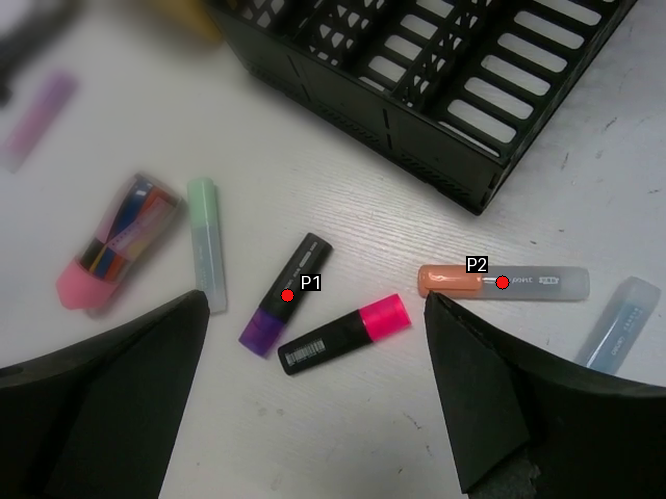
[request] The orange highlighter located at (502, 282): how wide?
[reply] 24 mm
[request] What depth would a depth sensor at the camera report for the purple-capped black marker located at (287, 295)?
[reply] 322 mm
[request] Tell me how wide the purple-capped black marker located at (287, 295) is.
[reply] 26 mm
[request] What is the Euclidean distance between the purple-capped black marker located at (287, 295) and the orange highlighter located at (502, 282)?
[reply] 161 mm
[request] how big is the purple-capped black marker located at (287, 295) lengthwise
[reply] 105 mm
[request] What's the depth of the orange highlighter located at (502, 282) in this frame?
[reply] 292 mm
